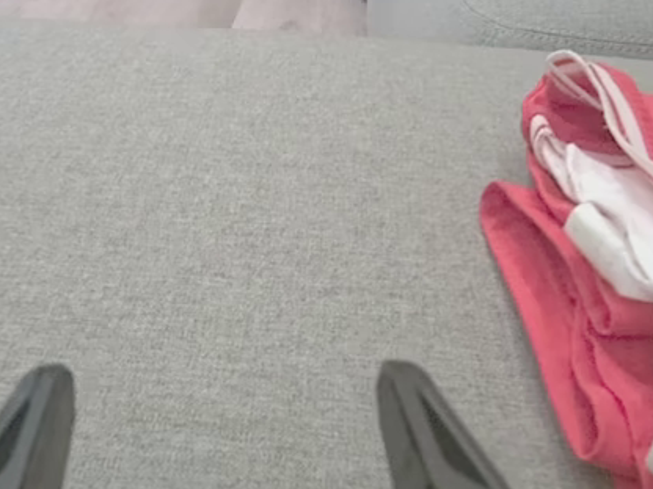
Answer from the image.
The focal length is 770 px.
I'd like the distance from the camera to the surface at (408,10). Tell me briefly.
I'd estimate 0.867 meters.
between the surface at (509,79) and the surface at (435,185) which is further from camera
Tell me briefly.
It would be the surface at (509,79).
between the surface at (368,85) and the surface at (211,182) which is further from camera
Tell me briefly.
The surface at (368,85) is further away.
